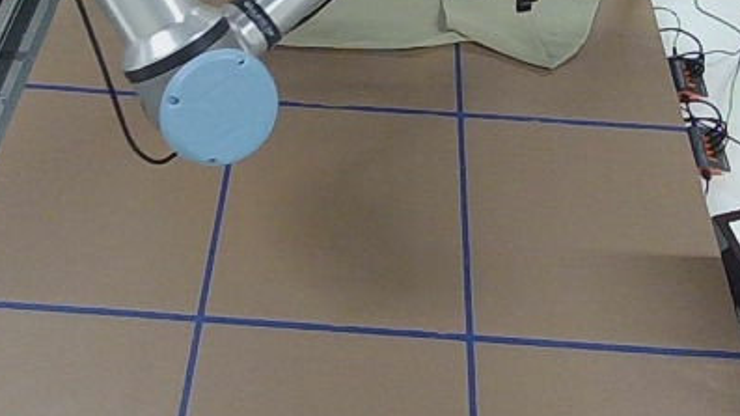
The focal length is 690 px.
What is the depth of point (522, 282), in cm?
105.6
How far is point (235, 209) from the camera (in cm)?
112.5
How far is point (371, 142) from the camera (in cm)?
120.0
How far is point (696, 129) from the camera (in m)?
1.297
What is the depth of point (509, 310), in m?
1.032
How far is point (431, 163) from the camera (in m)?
1.180
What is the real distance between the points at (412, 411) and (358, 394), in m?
0.077
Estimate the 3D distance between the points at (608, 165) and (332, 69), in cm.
51.7
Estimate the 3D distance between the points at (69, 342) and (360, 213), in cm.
47.5
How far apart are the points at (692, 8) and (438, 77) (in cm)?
67.6
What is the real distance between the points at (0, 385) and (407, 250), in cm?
61.8
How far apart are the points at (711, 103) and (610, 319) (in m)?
0.595
